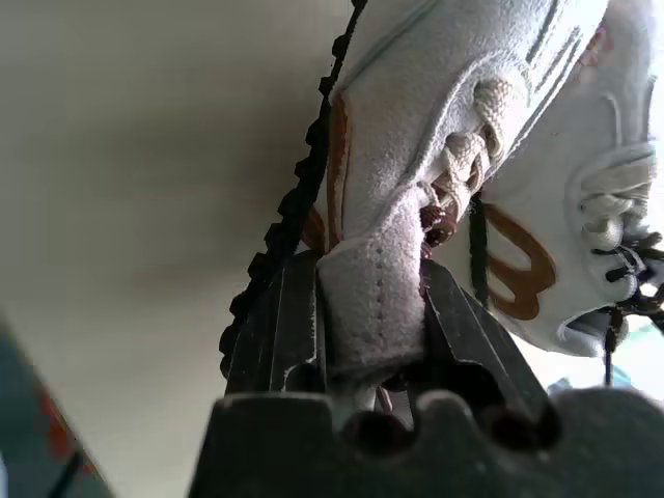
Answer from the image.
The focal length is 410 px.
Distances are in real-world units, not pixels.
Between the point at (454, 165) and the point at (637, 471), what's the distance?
55 millimetres.
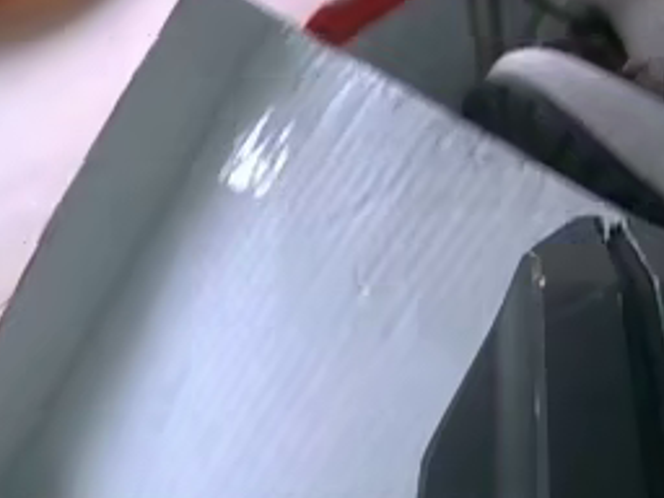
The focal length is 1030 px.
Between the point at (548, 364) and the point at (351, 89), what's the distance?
143 millimetres.
